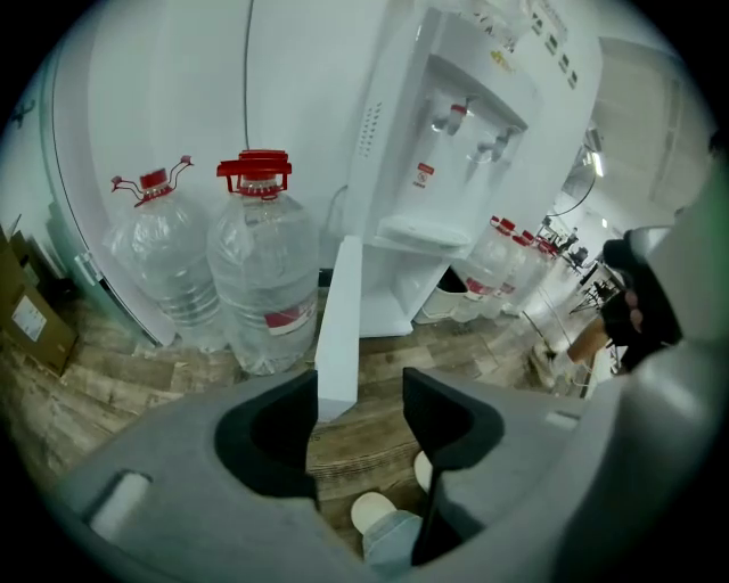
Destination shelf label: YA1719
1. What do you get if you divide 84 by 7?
84 divided by 7 is 12.
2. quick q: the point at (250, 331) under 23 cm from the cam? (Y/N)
N
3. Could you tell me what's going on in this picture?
A gripper's dark-tipped jaws are in front of a white water dispenser, with large clear water bottles with red caps standing on the floor on both sides of it.
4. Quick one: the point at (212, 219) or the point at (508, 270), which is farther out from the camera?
the point at (508, 270)
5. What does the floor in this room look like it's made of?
It looks like wood or wood-patterned planks.
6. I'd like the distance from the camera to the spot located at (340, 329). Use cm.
15.8 cm
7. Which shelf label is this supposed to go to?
Shelf label YA1719
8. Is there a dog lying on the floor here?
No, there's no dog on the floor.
